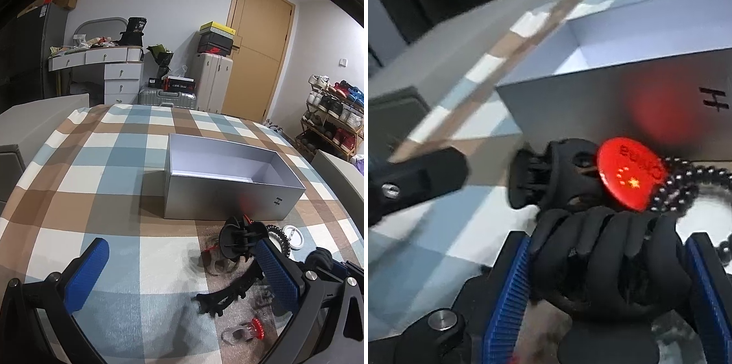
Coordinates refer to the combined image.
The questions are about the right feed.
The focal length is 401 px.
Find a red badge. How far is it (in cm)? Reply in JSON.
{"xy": [631, 174], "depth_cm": 18.6}
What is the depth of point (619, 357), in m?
0.106
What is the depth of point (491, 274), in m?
0.093
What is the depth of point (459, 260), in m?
0.228
